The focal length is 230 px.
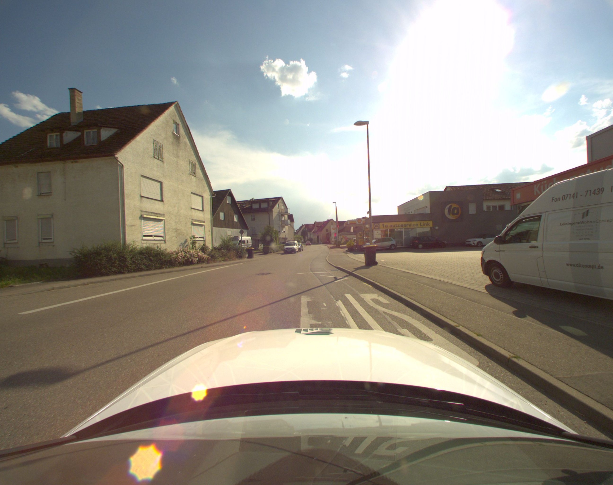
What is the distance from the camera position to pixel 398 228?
1174 inches

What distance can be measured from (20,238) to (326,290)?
64.0 feet

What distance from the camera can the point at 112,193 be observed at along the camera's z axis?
13.3 meters

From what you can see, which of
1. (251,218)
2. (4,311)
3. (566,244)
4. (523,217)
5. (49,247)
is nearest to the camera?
(566,244)

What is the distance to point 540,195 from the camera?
490 cm

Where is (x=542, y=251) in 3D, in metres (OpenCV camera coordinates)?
(4.86, 0.21, 4.80)

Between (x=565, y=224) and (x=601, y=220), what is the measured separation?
21.7 inches

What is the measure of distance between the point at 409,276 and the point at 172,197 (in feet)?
58.1

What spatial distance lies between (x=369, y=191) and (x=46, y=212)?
63.0 ft

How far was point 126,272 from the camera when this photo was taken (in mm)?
12154

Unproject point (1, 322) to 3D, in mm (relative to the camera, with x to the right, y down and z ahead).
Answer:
(-6366, 1656, 4718)

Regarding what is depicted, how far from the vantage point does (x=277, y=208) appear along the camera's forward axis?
2123 inches

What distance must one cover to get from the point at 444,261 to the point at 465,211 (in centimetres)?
2164

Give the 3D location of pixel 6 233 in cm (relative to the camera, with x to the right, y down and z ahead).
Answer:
(-1873, -46, 1409)

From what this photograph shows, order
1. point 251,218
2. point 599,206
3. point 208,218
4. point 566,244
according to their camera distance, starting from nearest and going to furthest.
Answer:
point 599,206 < point 566,244 < point 208,218 < point 251,218

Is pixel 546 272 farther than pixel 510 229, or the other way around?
pixel 510 229

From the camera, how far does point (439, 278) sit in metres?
7.59

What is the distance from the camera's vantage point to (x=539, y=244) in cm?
485

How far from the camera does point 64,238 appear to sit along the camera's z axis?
13.7 m

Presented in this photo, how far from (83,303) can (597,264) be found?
11.4 meters

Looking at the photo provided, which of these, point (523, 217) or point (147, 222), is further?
point (147, 222)

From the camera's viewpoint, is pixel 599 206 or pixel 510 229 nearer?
pixel 599 206

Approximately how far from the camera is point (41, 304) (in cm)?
620
